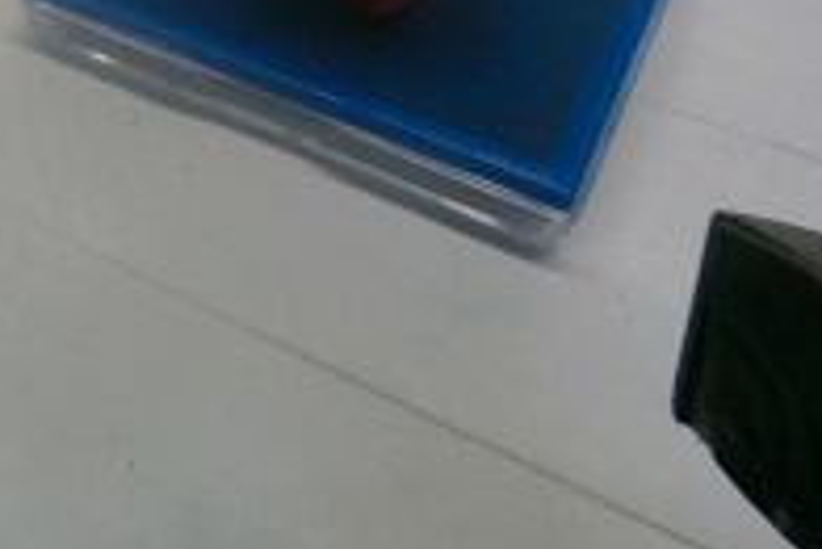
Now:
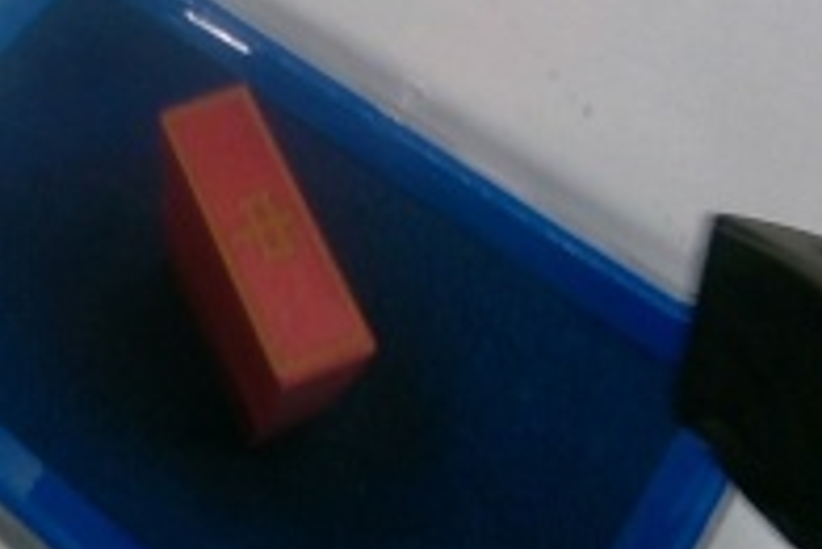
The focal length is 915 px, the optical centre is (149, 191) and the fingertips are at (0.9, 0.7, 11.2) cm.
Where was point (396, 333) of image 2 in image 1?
out of view
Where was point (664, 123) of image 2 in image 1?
out of view
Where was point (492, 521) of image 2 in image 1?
[531, 32]
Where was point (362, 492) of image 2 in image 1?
[451, 33]
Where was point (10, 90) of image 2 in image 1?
out of view
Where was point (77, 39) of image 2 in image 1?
out of view
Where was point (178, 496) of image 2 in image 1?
[346, 52]
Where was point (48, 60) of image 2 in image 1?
out of view
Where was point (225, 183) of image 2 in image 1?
out of view
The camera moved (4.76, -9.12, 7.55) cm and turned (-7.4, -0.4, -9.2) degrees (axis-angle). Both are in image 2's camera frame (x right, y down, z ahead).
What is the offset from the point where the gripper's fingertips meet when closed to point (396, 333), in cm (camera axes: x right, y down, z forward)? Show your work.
In image 1: out of view, so can't triangulate
Depth ≈ 13.2 cm
Right of the camera = (x - centre x) · depth / focal length = (396 - 149) · 13.2 / 915 = 3.6 cm
Down from the camera = (y - centre y) · depth / focal length = (333 - 191) · 13.2 / 915 = 2.0 cm
From the fingertips = (right, down, depth) - fingertips = (3.6, 2.0, 13.2) - (0.9, 0.7, 11.2) = (2.7, 1.3, 2.0) cm
Between the fingers? no
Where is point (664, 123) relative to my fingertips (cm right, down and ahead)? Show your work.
In image 1: out of view, so can't triangulate
Depth ≈ 16.1 cm
Right of the camera = (x - centre x) · depth / focal length = (664 - 149) · 16.1 / 915 = 9.1 cm
Down from the camera = (y - centre y) · depth / focal length = (123 - 191) · 16.1 / 915 = -1.2 cm
From the fingertips = (right, down, depth) - fingertips = (9.1, -1.2, 16.1) - (0.9, 0.7, 11.2) = (8.2, -1.9, 4.9) cm
Between the fingers? no
